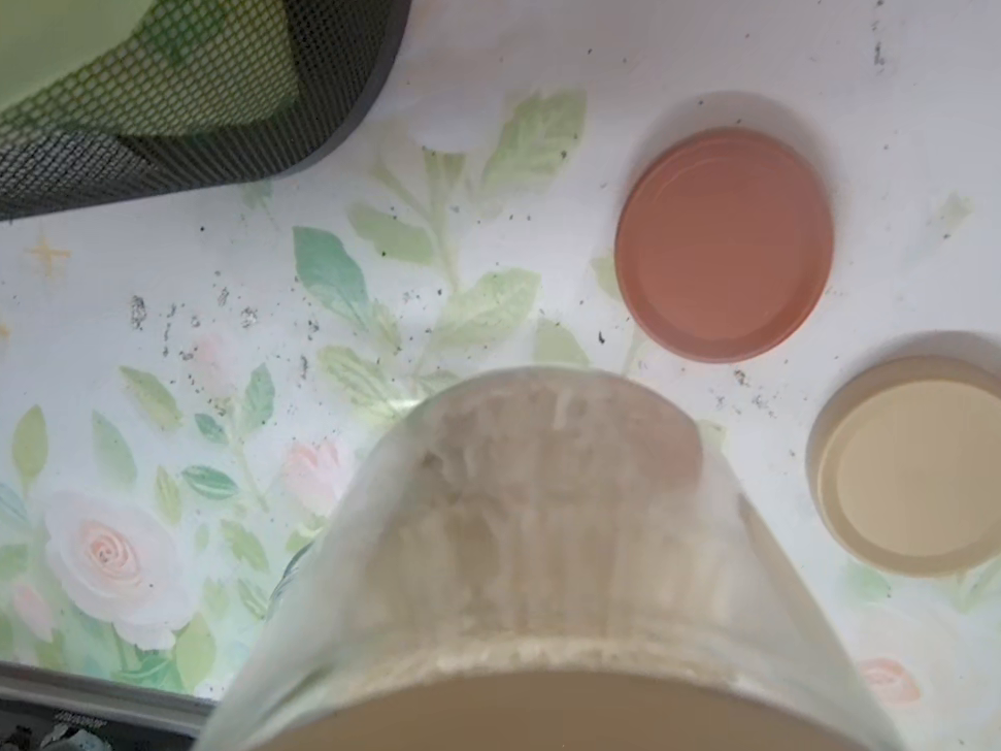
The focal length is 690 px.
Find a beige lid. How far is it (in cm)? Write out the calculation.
Location: (924, 443)
Edges: (860, 374), (985, 561)
Apparent size = √((985 − 860)² + (561 − 374)²) = 225 px
Real size ≈ 8.9 cm
Depth = focal length × real size ÷ apparent size = 690 × 8.9 ÷ 225 = 27.3 cm
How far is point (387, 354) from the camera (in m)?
0.34
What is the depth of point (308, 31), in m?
0.27
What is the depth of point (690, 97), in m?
0.27
